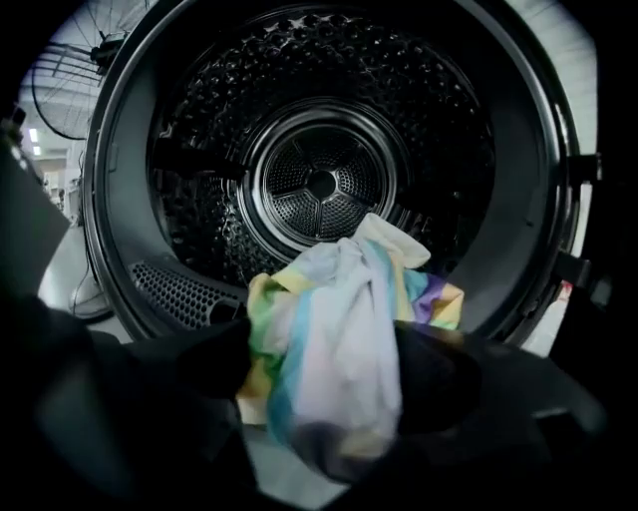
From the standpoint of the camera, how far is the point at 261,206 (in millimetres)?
475

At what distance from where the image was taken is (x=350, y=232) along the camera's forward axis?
0.489 m

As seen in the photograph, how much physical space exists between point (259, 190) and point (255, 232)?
14.0 cm

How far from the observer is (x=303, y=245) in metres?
0.502

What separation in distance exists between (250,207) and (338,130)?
1.222 feet

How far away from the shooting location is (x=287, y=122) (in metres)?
0.383

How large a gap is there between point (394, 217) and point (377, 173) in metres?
0.149

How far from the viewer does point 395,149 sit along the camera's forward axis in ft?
1.230

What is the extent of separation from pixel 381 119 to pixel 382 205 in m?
0.261

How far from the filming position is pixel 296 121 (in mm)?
383

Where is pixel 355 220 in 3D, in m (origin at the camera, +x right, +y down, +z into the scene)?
(0.109, -0.096, 0.481)

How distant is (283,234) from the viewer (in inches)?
19.62

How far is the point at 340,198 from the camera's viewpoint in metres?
0.476

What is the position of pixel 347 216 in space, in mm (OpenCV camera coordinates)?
(83, -109, 484)

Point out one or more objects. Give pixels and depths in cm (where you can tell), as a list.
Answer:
- pale cloth (339, 339)
- perforated drum (320, 180): 46.6 cm
